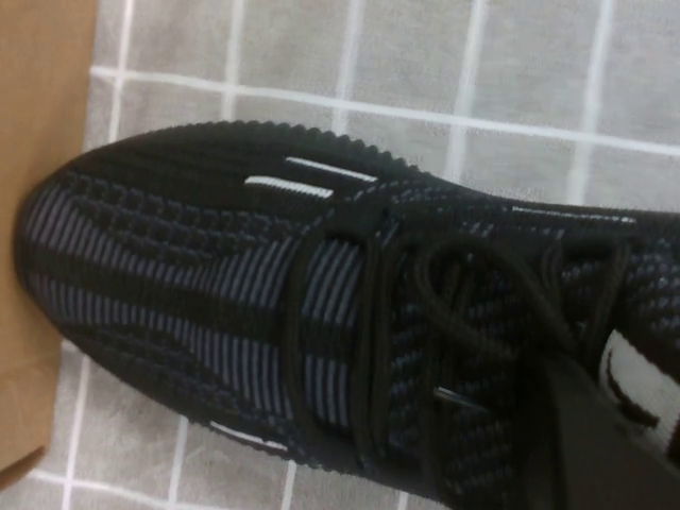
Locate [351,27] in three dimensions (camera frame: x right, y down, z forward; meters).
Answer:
(0.005, -0.077, 0.209)

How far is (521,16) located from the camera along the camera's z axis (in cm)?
20.2

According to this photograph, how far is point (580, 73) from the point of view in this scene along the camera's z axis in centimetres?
20.1

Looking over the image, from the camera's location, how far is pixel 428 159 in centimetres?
20.9

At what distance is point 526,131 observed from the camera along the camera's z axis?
20.4cm

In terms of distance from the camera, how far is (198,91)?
216 mm

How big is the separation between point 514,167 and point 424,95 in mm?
37

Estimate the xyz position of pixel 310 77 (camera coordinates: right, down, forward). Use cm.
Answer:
(-0.8, -6.2, 21.2)

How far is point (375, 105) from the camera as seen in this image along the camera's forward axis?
210 millimetres

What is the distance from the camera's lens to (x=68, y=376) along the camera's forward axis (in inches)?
8.96

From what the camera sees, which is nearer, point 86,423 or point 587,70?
point 587,70

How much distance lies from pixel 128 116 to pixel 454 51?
0.363 ft

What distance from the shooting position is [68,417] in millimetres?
229

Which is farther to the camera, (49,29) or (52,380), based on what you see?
(52,380)

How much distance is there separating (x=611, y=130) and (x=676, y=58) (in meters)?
0.03

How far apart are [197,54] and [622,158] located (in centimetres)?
14.1

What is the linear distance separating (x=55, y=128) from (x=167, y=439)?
0.11 metres

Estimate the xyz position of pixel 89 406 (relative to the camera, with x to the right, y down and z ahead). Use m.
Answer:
(-0.086, 0.050, 0.227)

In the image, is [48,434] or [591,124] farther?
[48,434]

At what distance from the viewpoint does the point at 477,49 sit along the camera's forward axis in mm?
205

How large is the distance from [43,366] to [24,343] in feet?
0.05
